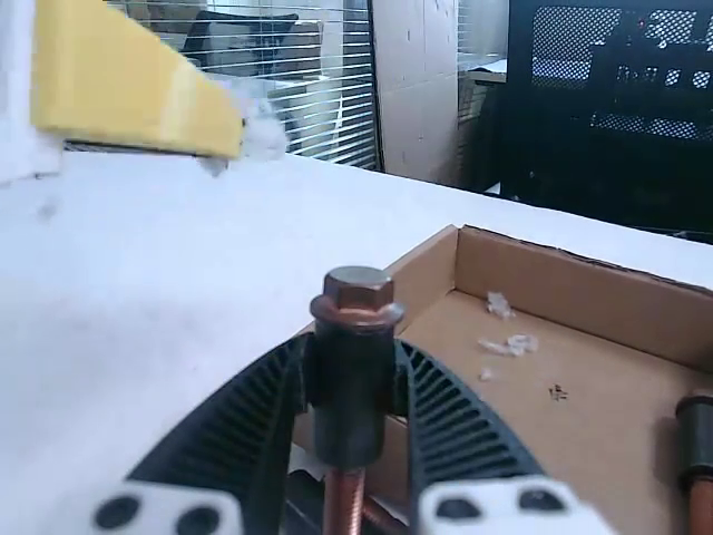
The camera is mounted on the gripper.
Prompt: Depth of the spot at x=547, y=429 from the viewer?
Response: 9.2 inches.

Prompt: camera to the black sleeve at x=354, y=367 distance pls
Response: 4.6 inches.

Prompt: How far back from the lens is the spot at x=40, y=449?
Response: 8.2 inches.

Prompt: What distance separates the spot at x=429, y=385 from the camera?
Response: 4.3 inches.

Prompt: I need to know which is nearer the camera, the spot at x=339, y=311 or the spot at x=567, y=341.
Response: The spot at x=339, y=311.

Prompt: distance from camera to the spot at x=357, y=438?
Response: 4.9 inches.

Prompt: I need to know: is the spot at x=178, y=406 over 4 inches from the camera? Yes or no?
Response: Yes.

